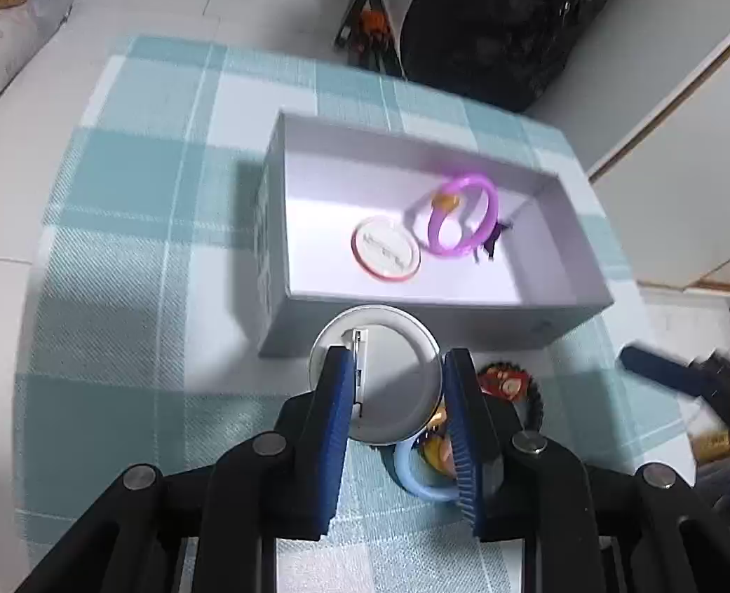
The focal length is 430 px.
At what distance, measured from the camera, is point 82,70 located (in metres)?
0.693

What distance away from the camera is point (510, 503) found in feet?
0.223

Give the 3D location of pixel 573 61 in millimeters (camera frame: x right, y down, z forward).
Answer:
(286, -321, 480)

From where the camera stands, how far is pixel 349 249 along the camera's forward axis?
0.780 feet

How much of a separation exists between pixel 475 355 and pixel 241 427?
0.133 meters

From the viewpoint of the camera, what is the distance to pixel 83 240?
6.96 inches

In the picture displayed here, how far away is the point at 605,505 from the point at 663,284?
1137mm

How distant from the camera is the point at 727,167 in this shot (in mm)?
482

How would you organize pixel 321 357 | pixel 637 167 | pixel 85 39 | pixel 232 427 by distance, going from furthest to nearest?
1. pixel 85 39
2. pixel 637 167
3. pixel 232 427
4. pixel 321 357

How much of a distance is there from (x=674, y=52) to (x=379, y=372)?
1.623 feet

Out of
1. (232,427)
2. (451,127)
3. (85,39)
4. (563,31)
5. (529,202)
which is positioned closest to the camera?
(232,427)

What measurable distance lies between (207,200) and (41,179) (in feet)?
2.026

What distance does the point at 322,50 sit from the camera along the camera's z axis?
1.016 metres

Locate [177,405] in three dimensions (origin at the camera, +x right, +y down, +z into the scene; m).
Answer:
(-0.079, 0.047, 0.167)

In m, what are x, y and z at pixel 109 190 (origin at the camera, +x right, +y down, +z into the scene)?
(-0.135, -0.052, 0.193)

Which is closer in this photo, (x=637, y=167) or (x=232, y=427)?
(x=232, y=427)

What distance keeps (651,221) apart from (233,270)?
703 mm

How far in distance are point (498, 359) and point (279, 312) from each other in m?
0.144

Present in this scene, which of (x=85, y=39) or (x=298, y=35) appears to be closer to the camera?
(x=85, y=39)

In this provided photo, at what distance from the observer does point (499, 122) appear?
0.371 metres

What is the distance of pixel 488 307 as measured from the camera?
0.177 m

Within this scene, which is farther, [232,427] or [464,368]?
[232,427]

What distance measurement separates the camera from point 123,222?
19.0 centimetres
